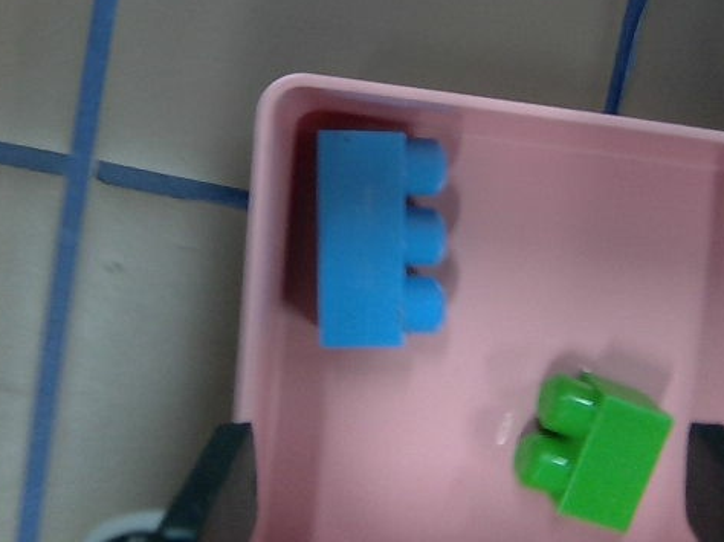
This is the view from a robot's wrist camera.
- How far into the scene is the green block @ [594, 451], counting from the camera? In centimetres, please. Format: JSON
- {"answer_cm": 33.0}
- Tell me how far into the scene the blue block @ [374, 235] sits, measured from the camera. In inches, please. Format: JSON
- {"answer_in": 12.2}
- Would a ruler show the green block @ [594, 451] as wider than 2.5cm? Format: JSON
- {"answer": true}
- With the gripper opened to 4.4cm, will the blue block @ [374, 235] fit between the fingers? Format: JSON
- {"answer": false}
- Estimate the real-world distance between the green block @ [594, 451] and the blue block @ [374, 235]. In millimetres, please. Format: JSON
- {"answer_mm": 145}
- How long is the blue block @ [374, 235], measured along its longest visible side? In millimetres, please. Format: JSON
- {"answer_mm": 95}
